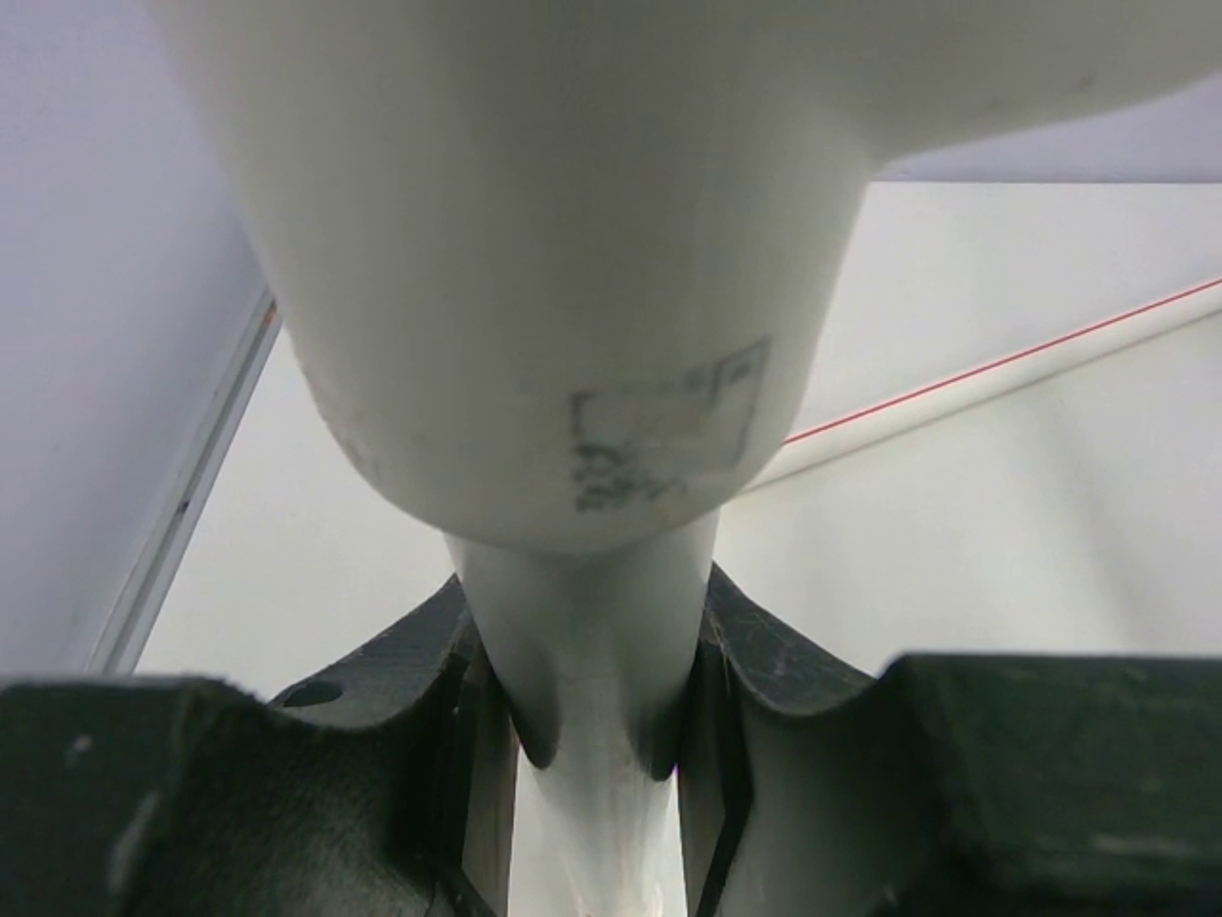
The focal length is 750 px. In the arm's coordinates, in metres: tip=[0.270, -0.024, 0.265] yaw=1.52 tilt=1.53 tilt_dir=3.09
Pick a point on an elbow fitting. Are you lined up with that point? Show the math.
Elbow fitting: at (554, 287)
Where the gripper would land if lowered vertically: (623, 826)
Error right in the image ≈ 0.002 m
Error up in the image ≈ -0.040 m, ignoring height (the point only appears above the landing spot because of the viewpoint)
Image right, in the arm's axes = (cos(yaw), sin(yaw)) = (cos(1.52), sin(1.52)) = (0.051, 0.999)
Image up, in the arm's axes = (-sin(yaw), cos(yaw)) = (-0.999, 0.051)
Move = error right × image right + error up × image up = 0.002 × (0.051, 0.999) + (-0.040) × (-0.999, 0.051) = (0.040, 0.000) m
Goal = tip + move = (0.270, -0.024) + (0.040, 0.000) = (0.310, -0.024) m
Distance to move = √(0.040² + 0.000²) = 0.040 m
Lined up (within 0.02 m)? 0.040 ≥ 0.02, so no
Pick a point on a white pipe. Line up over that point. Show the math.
White pipe: at (596, 803)
Where the gripper would land if lowered vertically: (623, 826)
Error right in the image ≈ 0.001 m
Error up in the image ≈ -0.050 m, ignoring height (the point only appears above the landing spot because of the viewpoint)
Image right, in the arm's axes = (cos(yaw), sin(yaw)) = (cos(1.52), sin(1.52)) = (0.051, 0.999)
Image up, in the arm's axes = (-sin(yaw), cos(yaw)) = (-0.999, 0.051)
Move = error right × image right + error up × image up = 0.001 × (0.051, 0.999) + (-0.050) × (-0.999, 0.051) = (0.050, -0.002) m
Goal = tip + move = (0.270, -0.024) + (0.050, -0.002) = (0.320, -0.026) m
Distance to move = √(0.050² + (-0.002)²) = 0.050 m
Lined up already (within 0.02 m)? 0.050 ≥ 0.02, so no
